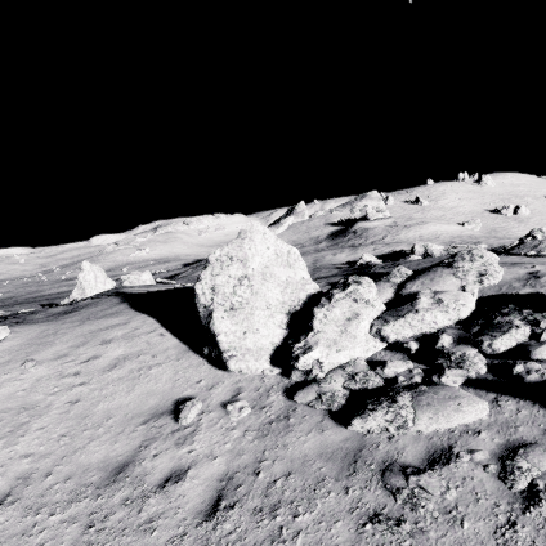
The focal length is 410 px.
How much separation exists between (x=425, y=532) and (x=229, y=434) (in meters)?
3.63

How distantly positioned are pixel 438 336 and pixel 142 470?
6.19 meters

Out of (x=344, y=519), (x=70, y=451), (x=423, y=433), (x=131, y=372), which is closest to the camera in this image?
(x=344, y=519)

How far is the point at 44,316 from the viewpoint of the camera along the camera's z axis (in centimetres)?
1634

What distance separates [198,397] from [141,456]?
1825 mm

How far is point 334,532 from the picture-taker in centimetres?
535

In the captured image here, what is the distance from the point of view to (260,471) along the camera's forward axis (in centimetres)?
660

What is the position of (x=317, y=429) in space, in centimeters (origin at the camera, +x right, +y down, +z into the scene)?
(73, 274, 724)

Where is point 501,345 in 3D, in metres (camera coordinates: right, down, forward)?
(3.99, 1.32, 7.87)

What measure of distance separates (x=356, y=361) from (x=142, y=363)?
5.62 metres

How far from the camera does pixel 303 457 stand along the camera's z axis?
6684 millimetres

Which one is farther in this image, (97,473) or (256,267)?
(256,267)

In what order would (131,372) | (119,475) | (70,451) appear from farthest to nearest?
(131,372), (70,451), (119,475)

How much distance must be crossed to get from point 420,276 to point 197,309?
5792mm

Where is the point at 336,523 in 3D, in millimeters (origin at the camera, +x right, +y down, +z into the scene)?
(803, 3293, 5461)

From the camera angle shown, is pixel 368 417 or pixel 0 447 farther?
pixel 0 447

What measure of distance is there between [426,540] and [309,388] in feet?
11.5

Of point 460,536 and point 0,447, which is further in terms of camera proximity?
point 0,447

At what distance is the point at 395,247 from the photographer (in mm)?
67145

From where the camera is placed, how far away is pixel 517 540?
485 cm

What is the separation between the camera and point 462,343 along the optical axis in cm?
828

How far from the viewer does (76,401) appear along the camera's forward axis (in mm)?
9497

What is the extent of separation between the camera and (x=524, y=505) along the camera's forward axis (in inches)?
205
